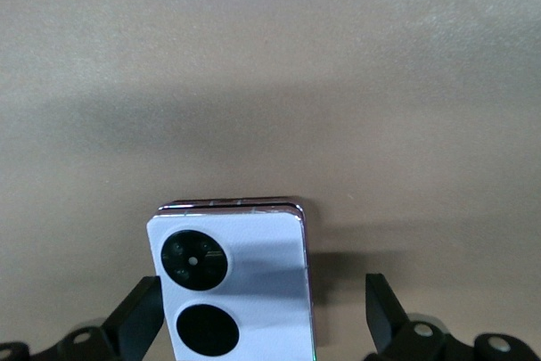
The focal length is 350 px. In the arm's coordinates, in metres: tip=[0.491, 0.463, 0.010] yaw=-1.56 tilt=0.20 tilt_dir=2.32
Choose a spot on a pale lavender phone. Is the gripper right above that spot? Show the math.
Pale lavender phone: pixel (233, 283)
Going straight down, the gripper lands at: (264, 281)
Gap right in the image ≈ -0.013 m
Gap up in the image ≈ 0.002 m
Image right, in the arm's axes = (cos(yaw), sin(yaw)) = (cos(-1.56), sin(-1.56)) = (0.011, -1.000)
Image up, in the arm's axes = (-sin(yaw), cos(yaw)) = (1.000, 0.011)
Move = gap right × image right + gap up × image up = -0.013 × (0.011, -1.000) + 0.002 × (1.000, 0.011) = (0.002, 0.013) m
Target = tip + move = (0.491, 0.463) + (0.002, 0.013) = (0.493, 0.476) m
Distance to move = √(0.002² + 0.013²) = 0.013 m
Lined up (within 0.02 m)? 0.013 < 0.02, so yes
